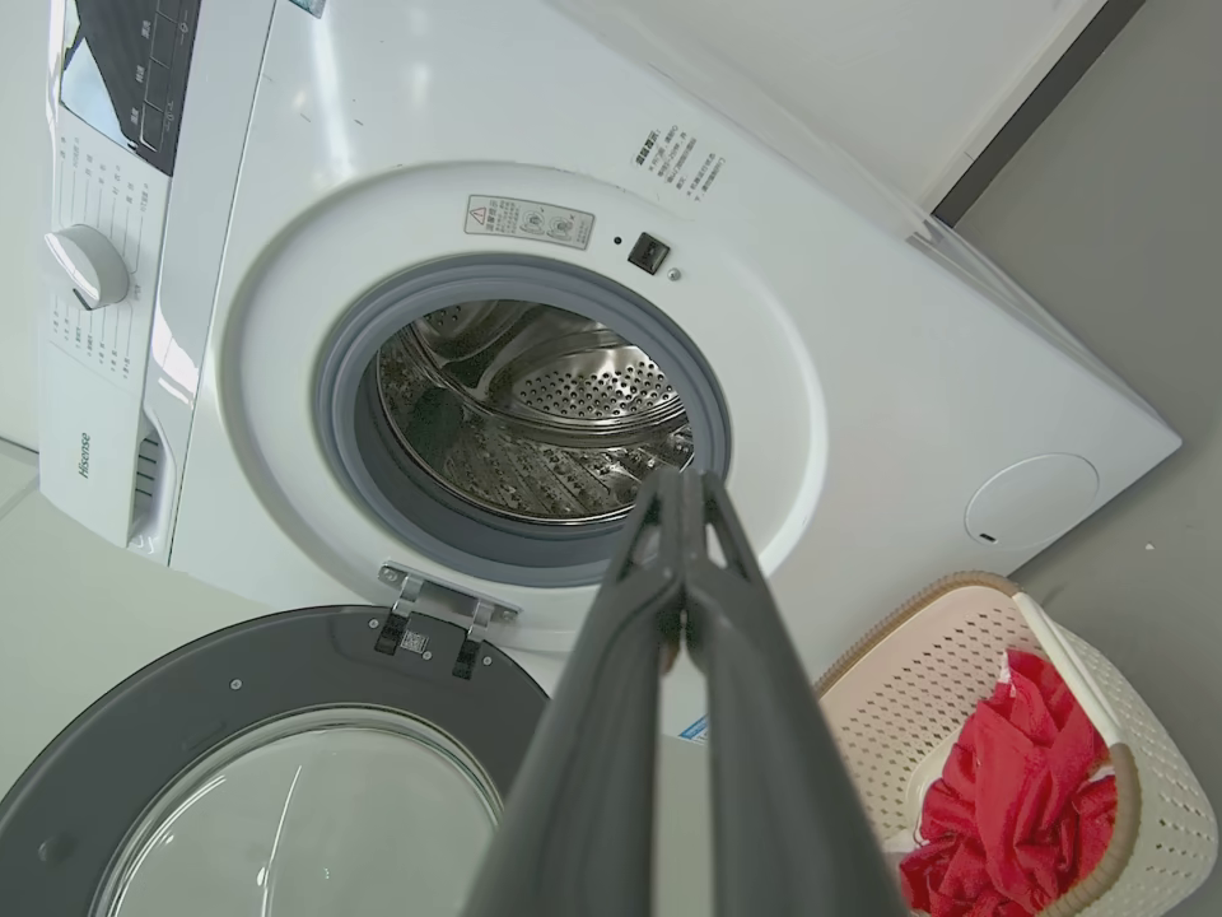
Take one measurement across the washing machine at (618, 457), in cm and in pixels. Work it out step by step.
True size ~ 96.5 cm
Edge pixels: (40, 457), (1162, 457)
Size in pixels = 1162 - 40 = 1122 px
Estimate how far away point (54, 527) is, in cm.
110.1
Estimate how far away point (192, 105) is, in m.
0.360
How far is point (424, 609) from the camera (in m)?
0.630
